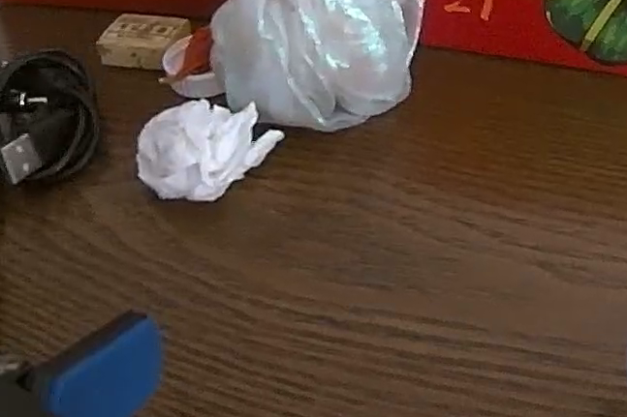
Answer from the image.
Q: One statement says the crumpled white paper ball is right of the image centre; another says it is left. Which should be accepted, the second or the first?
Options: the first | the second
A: the second
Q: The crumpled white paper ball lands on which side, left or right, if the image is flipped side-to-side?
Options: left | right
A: right
